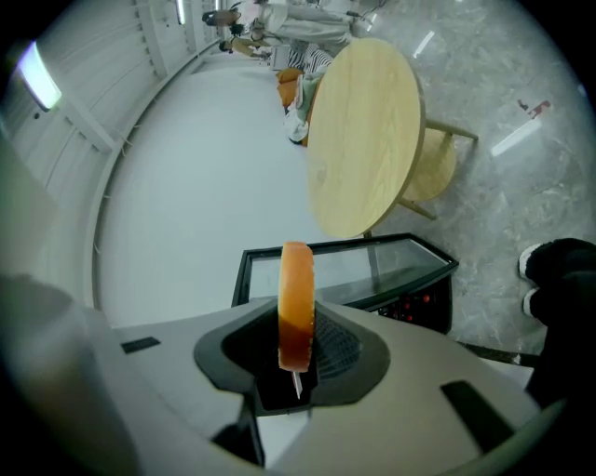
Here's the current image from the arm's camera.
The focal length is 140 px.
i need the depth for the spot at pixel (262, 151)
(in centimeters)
around 116.1 centimeters
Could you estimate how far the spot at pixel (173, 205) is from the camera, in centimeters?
around 90.3 centimeters
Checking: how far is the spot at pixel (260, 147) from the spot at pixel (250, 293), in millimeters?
around 1258 millimeters
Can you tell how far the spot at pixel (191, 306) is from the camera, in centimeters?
around 77.5 centimeters
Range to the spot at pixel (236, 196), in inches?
around 40.1 inches
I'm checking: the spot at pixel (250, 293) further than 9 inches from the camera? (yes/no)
yes
